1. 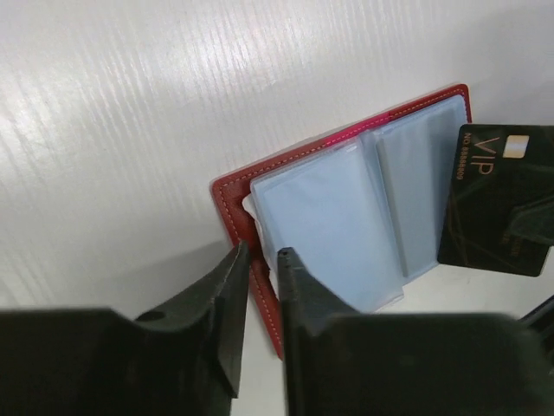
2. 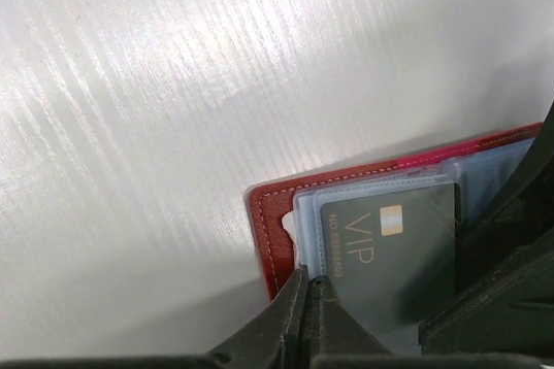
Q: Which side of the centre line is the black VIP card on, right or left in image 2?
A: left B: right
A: B
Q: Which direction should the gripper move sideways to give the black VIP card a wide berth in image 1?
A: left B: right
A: A
